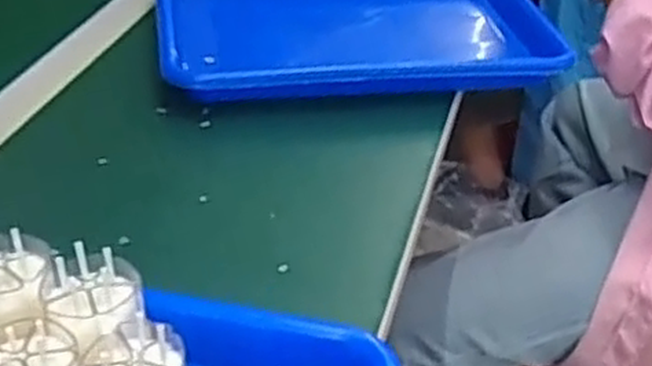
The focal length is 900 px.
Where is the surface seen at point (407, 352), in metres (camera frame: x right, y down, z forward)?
(0.075, 0.156, 0.819)

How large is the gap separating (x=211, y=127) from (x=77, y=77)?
0.447 ft

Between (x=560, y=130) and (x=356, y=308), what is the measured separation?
83.1 cm

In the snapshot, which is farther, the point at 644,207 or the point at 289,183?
the point at 644,207

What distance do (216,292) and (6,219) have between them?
146 mm

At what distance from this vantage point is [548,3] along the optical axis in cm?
143.6

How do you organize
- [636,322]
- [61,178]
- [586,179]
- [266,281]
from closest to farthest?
[266,281] < [61,178] < [636,322] < [586,179]

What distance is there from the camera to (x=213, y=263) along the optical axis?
1.793ft

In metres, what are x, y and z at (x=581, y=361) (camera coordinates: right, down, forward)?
(0.248, 0.173, 0.861)

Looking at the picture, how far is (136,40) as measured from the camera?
0.79m

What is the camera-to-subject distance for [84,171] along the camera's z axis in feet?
2.05

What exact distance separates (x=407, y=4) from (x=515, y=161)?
2.395 ft

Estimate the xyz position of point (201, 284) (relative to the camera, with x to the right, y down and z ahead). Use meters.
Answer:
(-0.073, 0.059, 0.529)

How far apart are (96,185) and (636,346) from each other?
1.677ft

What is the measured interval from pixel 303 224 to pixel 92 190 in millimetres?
142

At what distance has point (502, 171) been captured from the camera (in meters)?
1.60

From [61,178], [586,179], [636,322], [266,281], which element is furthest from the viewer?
[586,179]

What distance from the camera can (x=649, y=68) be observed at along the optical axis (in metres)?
0.78

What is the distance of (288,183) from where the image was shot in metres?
0.62

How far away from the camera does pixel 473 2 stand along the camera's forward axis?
88.1 cm

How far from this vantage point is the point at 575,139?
4.037ft

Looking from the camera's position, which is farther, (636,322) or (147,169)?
(636,322)

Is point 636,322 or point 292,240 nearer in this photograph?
point 292,240
